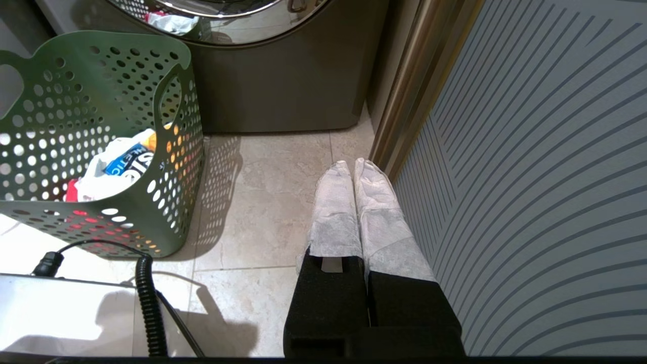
> Checking: how far is the striped panel @ column 531, row 177 from my camera right now (cm)? Return JSON.
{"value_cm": 23.5}
> Camera-to-spot at pixel column 159, row 228 range (cm)? Return JSON.
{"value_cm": 58.6}
> What's the additional depth of the spot at pixel column 16, row 21 compared with the spot at pixel column 562, row 272 (cm)? Return JSON.
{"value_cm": 43.4}
> What's the depth of the spot at pixel column 442, row 90 in this frame (cm)? Return JSON.
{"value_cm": 36.6}
> Say the depth of the spot at pixel column 369, row 72. Measure in cm. Return JSON.
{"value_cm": 79.9}
> Measure the straight-line distance from the striped panel @ column 531, row 177 to the spot at pixel column 16, row 21. Measure in cm. Return JSON.
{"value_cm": 92.1}
